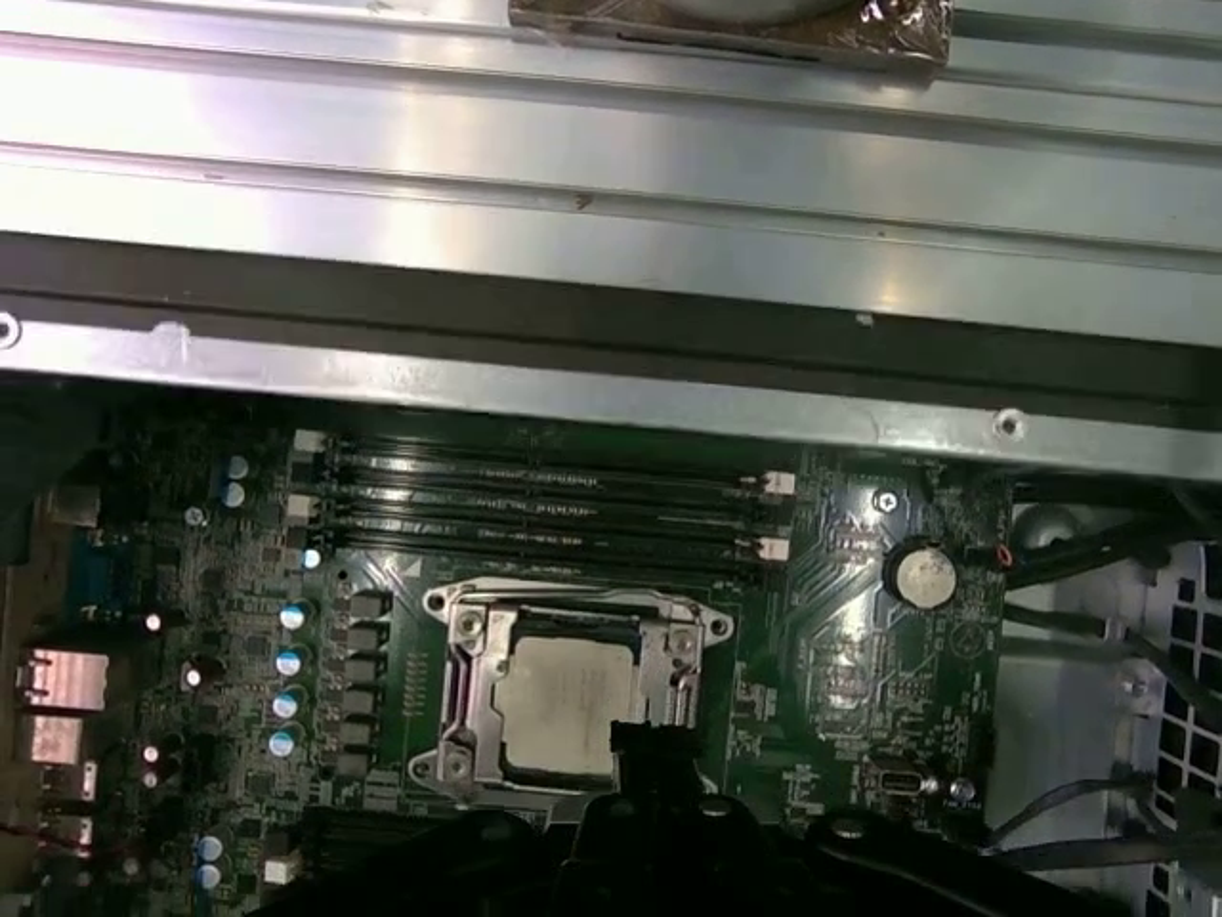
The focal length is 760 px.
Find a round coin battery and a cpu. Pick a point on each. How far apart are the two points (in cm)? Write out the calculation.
Round coin battery: pixel (927, 575), depth ≈ 25.1 cm
Cpu: pixel (558, 713), depth ≈ 24.7 cm
Offset in the image plane ≈ 13.1 cm
Depth offset = 25.1 − 24.7 = 0.4 cm
Distance = √(offset in the image plane² + depth offset²) = √(13.1² + 0.4²) = 13.1 cm
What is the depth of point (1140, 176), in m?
0.282
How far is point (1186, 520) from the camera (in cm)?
25.8
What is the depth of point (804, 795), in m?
0.257
